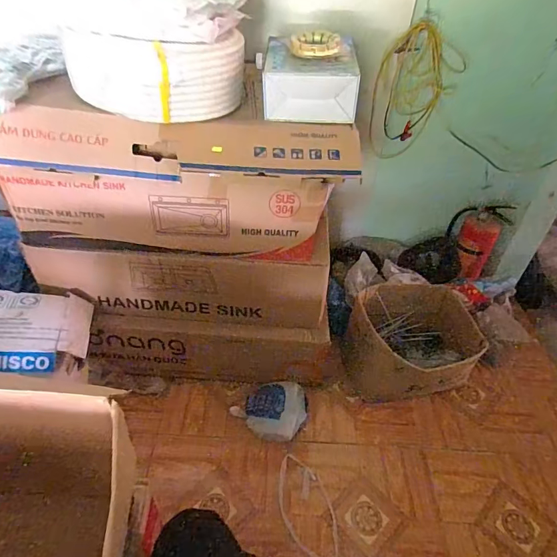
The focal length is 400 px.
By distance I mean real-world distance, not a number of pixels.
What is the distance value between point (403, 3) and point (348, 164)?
60.7 centimetres

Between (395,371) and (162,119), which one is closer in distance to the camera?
(162,119)

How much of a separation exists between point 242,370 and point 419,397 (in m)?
0.553

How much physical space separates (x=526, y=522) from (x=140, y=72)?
1.430 m

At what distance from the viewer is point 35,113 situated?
0.862 metres

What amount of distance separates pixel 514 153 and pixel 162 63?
1273 mm

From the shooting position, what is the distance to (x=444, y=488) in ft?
3.655

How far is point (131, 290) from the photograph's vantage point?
1187 millimetres

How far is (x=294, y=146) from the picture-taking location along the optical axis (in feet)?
3.020

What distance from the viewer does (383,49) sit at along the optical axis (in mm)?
1233

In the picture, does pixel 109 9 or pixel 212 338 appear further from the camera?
pixel 212 338

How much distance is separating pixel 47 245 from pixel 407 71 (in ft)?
3.902

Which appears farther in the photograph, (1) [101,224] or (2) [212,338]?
(2) [212,338]

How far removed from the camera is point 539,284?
1746 mm

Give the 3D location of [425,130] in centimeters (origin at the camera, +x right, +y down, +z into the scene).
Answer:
(53.8, -54.1, 145.5)

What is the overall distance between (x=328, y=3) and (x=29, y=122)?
2.962 ft

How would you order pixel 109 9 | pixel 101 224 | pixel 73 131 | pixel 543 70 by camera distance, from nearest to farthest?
pixel 109 9 → pixel 73 131 → pixel 101 224 → pixel 543 70

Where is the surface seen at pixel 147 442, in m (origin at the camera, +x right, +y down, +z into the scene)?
(-0.366, 0.460, 1.115)

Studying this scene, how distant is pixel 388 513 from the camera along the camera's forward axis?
1051 millimetres

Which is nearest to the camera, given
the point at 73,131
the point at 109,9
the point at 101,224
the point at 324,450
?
the point at 109,9

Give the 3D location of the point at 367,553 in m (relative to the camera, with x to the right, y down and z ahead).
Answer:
(0.217, 0.670, 0.971)

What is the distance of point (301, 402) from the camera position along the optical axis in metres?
1.225

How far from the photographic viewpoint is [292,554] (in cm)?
93.4
